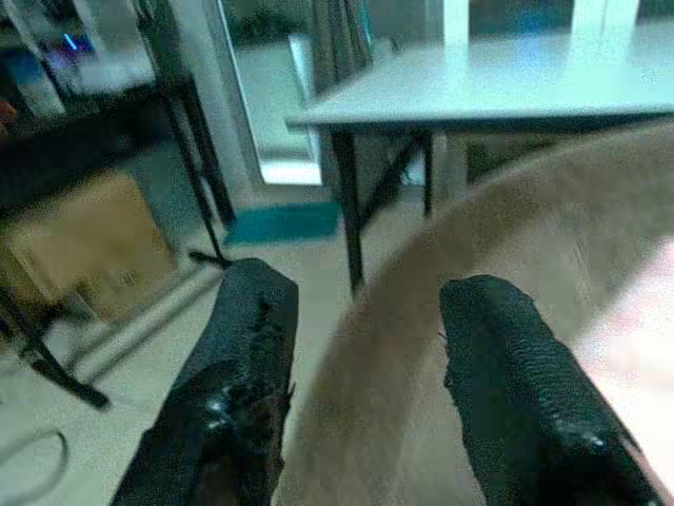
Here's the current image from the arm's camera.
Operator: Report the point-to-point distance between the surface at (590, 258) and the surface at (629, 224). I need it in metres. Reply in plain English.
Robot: Straight-line distance, the surface at (590, 258) to the surface at (629, 224): 0.043 metres.
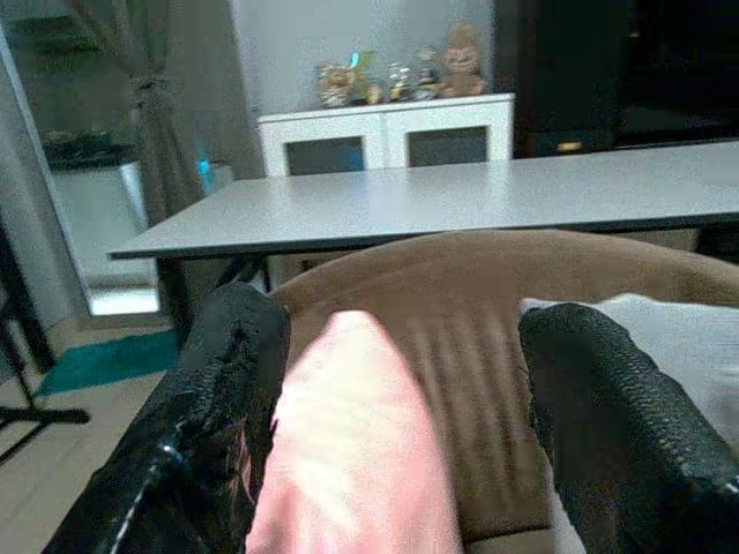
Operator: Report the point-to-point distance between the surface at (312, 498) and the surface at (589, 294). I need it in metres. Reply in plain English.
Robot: Straight-line distance, the surface at (312, 498) to the surface at (589, 294): 0.459 metres.
